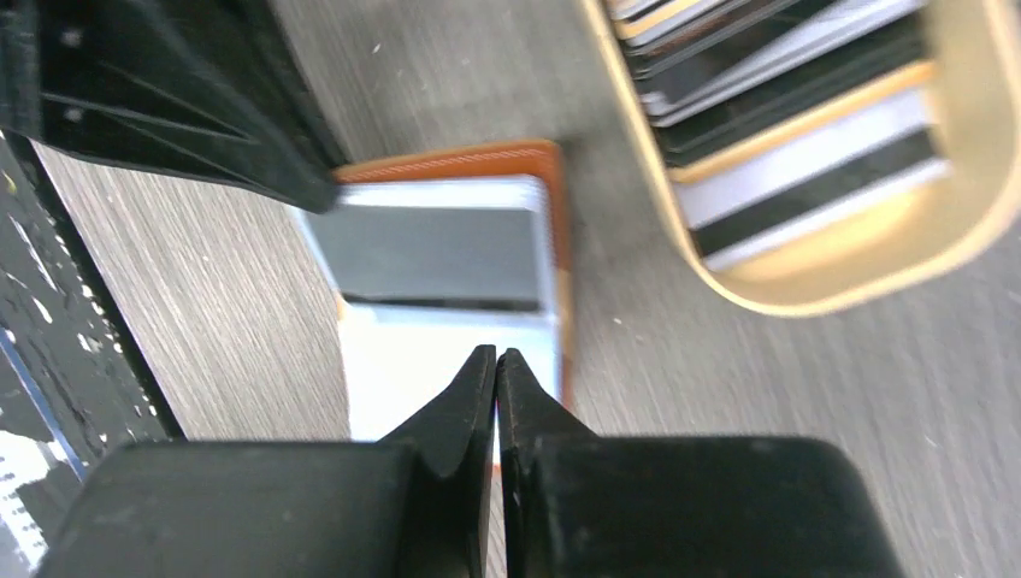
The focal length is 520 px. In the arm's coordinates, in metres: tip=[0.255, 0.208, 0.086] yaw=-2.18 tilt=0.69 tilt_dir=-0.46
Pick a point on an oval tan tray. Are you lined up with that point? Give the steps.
Oval tan tray: at (920, 234)
Going straight down, the gripper lands at: (514, 311)
Offset right in the image ≈ 0.140 m
Offset up in the image ≈ 0.032 m
Image right, in the arm's axes = (cos(yaw), sin(yaw)) = (cos(-2.18), sin(-2.18)) = (-0.572, -0.820)
Image up, in the arm's axes = (-sin(yaw), cos(yaw)) = (0.820, -0.572)
Move = offset right × image right + offset up × image up = 0.140 × (-0.572, -0.820) + 0.032 × (0.820, -0.572) = (-0.054, -0.133) m
New position = tip + move = (0.255, 0.208) + (-0.054, -0.133) = (0.201, 0.075) m
Distance to move = √((-0.054)² + (-0.133)²) = 0.144 m
Lined up (within 0.02 m)? 0.144 ≥ 0.02, so no
